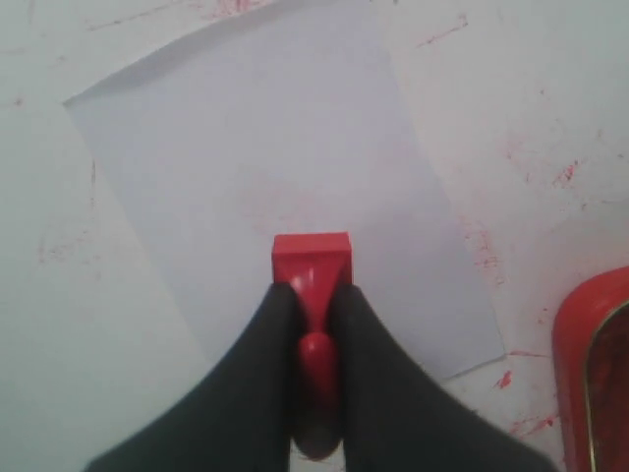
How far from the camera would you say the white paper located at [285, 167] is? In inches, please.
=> 6.4 inches
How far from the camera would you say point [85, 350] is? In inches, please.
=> 6.9 inches
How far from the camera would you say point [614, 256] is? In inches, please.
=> 7.1 inches
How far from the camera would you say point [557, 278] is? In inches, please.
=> 7.2 inches
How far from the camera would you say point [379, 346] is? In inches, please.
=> 3.5 inches
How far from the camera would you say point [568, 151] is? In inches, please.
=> 6.7 inches
